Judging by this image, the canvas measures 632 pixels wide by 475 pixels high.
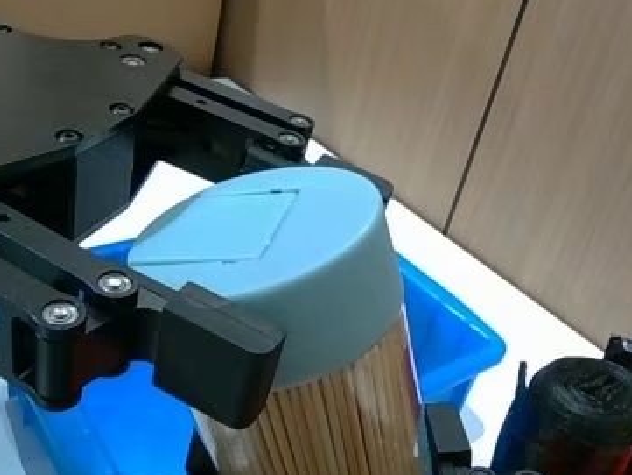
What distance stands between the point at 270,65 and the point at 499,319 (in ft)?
1.36

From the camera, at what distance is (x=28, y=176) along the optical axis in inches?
4.90

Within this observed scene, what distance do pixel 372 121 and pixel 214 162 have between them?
1.755 feet

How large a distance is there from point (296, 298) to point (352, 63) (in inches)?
24.33

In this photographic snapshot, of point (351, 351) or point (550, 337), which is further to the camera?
point (550, 337)

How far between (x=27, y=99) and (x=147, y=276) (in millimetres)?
51

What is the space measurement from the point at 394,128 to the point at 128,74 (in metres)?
0.54

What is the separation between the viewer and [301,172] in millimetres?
137

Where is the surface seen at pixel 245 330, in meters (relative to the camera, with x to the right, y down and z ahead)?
(-0.010, 0.013, 0.100)

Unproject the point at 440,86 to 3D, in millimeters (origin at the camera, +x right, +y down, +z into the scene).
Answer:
(112, -136, 618)

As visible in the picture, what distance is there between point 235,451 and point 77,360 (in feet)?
0.13

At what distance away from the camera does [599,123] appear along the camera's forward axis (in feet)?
1.68

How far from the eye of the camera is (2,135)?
12.3 centimetres

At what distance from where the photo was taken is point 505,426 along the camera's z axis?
0.819 feet

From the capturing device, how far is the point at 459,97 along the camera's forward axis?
1.986 ft

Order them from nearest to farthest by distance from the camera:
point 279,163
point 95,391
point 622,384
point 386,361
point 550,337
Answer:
point 386,361 → point 279,163 → point 622,384 → point 95,391 → point 550,337

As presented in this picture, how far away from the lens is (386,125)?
68.0cm

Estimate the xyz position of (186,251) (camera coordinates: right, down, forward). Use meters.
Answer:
(-0.022, 0.002, 0.118)

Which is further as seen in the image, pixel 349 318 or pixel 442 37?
pixel 442 37

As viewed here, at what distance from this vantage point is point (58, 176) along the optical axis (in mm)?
129

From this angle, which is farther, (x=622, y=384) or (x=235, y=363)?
(x=622, y=384)

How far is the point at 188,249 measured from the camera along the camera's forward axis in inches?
4.67

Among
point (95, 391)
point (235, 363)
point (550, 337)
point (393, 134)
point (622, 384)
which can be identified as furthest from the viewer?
point (393, 134)
